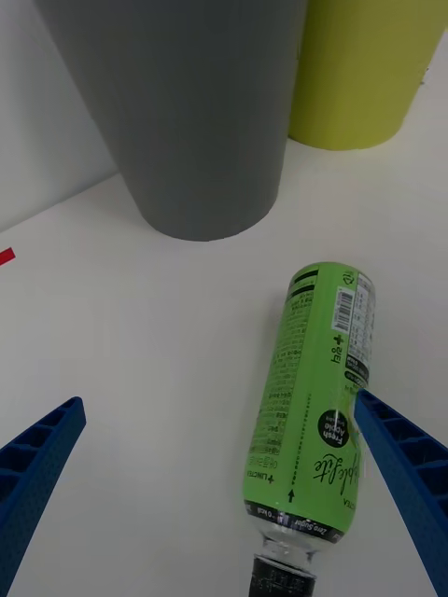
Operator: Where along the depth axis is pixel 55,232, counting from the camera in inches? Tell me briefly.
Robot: Roughly 15.6 inches.
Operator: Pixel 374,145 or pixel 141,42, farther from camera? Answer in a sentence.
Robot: That's pixel 374,145.
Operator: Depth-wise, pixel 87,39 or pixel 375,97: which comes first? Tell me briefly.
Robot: Looks like pixel 87,39.
